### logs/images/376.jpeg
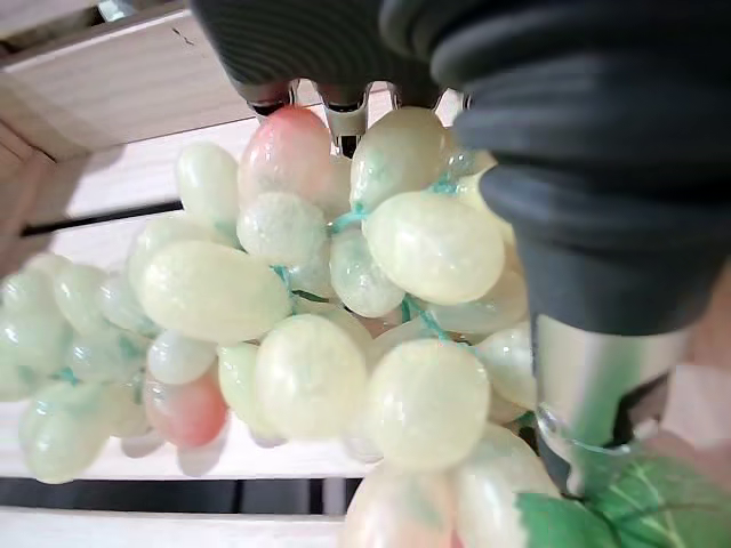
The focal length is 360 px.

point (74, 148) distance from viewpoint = 26.2 centimetres
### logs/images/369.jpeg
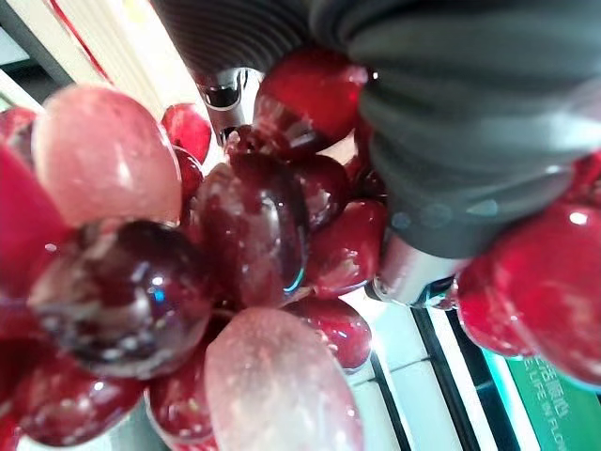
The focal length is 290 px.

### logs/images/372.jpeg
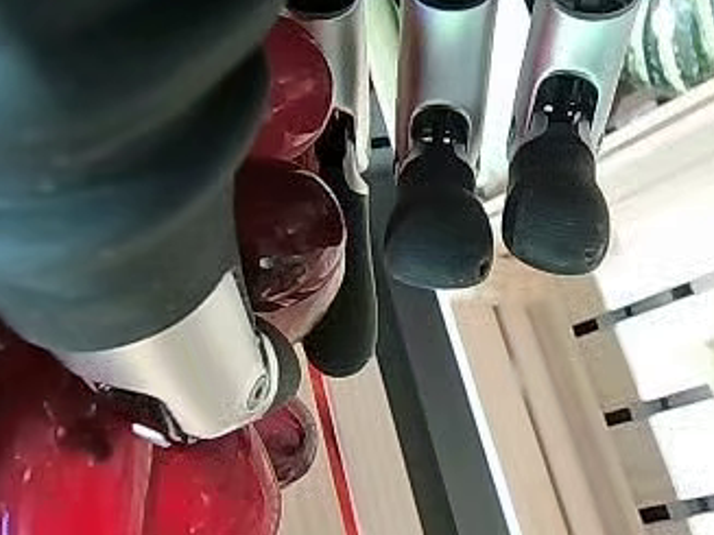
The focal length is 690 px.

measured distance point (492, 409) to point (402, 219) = 34.9 centimetres
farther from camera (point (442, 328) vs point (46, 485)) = point (442, 328)
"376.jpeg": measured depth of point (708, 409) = 11.9 centimetres
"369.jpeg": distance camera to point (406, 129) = 5.0 centimetres
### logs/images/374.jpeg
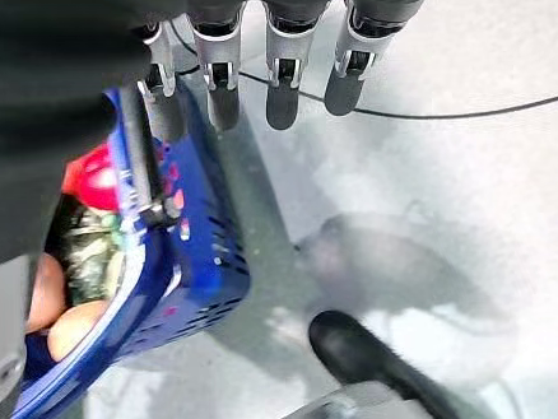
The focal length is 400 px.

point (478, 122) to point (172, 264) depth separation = 35.0 centimetres
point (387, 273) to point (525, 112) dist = 27.7 centimetres
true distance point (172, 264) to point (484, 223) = 45.1 centimetres
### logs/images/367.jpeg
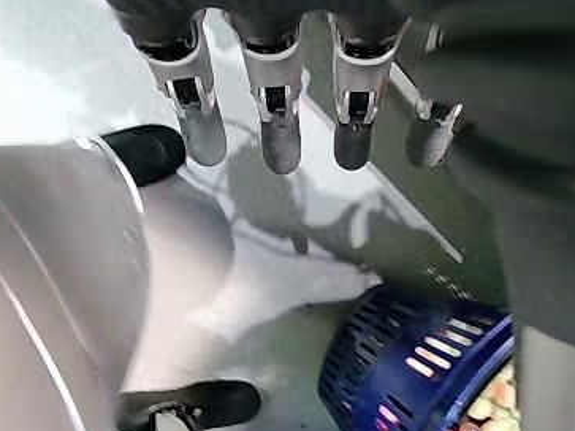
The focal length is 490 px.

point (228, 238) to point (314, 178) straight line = 14.3 centimetres
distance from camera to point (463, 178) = 7.0 centimetres
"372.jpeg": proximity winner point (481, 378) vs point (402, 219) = point (402, 219)
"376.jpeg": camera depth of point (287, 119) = 10.4 centimetres
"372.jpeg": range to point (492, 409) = 45.2 centimetres
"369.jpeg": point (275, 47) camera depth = 6.6 centimetres
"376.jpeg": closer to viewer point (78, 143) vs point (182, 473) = point (182, 473)
